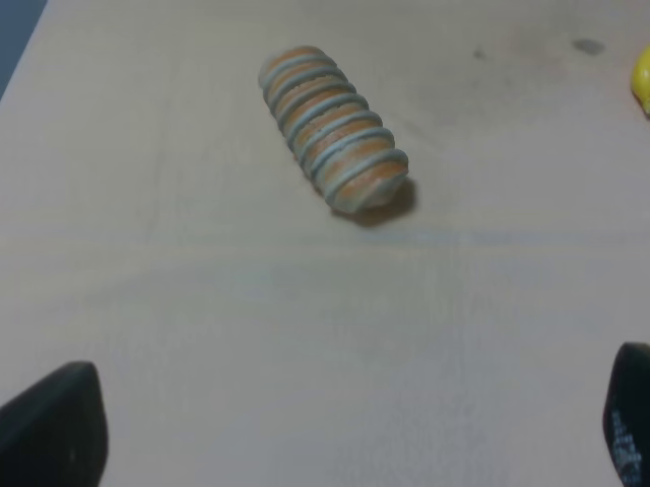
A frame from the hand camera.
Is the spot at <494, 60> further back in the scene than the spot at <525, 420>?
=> yes
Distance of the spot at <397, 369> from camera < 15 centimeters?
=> no
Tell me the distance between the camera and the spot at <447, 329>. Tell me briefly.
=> 36.1 centimeters, roughly.
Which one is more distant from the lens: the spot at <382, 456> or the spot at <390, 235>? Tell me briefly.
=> Looks like the spot at <390, 235>.
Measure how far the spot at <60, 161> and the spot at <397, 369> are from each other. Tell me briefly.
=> Best guess: 26.4 centimeters.
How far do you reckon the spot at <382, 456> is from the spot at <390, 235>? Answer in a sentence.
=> I'd say 13.6 centimeters.
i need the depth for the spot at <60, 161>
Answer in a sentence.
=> I'd say 42.1 centimeters.
